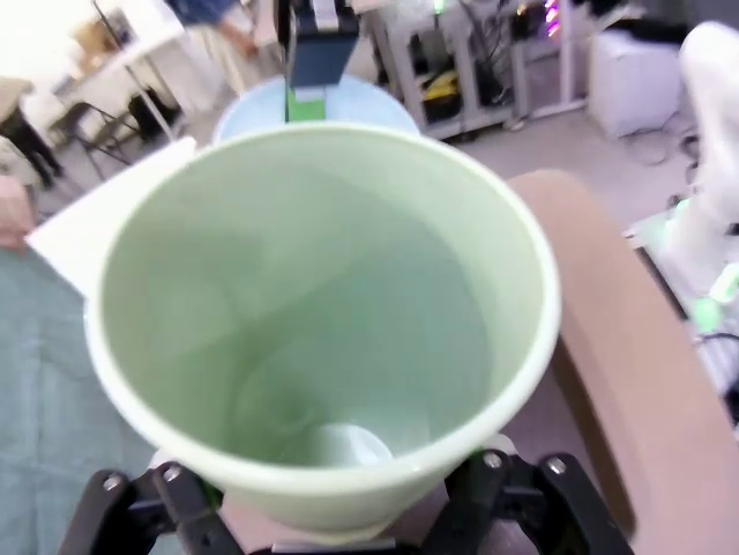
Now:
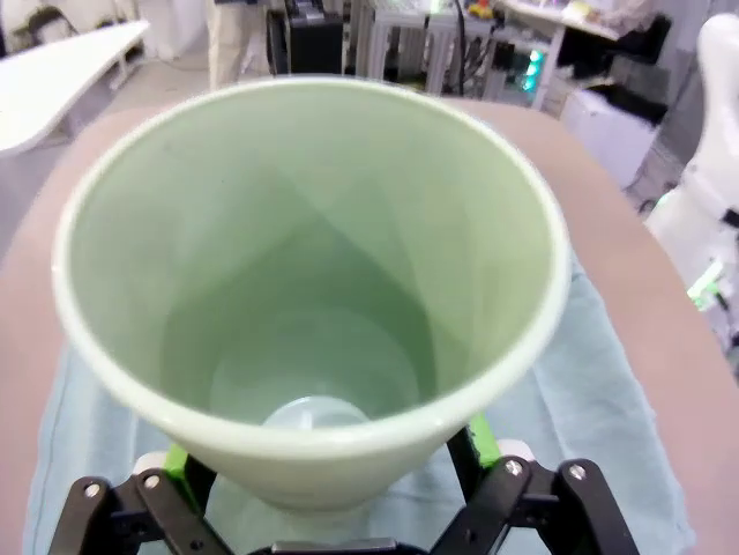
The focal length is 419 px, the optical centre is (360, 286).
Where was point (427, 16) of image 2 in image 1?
[435, 16]
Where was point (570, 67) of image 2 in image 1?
[587, 4]
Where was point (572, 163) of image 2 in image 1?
[585, 230]
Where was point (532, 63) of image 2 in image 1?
[549, 9]
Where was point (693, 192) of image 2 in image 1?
[699, 211]
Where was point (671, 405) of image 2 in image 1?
[653, 442]
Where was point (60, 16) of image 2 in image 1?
[91, 107]
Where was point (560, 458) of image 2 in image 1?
hidden
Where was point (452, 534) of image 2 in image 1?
on the gripper
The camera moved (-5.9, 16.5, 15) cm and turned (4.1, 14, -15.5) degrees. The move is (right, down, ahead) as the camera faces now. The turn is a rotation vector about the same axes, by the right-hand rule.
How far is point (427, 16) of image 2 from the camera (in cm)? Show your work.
Same point in image 1: (435, 16)
Lens distortion: too large to triangulate
Estimated depth ≈ 146.2 cm
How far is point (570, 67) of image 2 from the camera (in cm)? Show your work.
Same point in image 1: (587, 4)
Lens distortion: too large to triangulate
Estimated depth ≈ 200.9 cm
